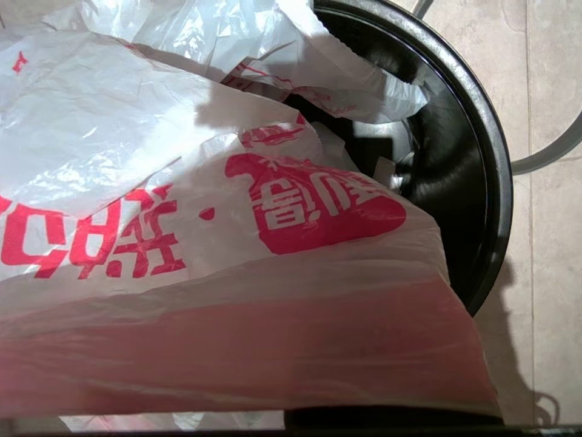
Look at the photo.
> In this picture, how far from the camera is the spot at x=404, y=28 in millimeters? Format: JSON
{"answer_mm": 194}
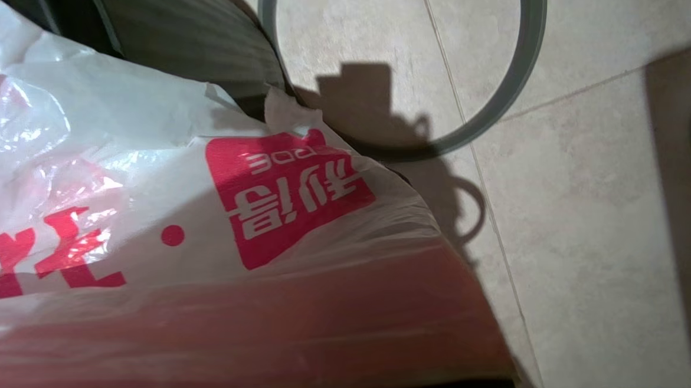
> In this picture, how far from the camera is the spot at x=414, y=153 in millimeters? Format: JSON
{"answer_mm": 380}
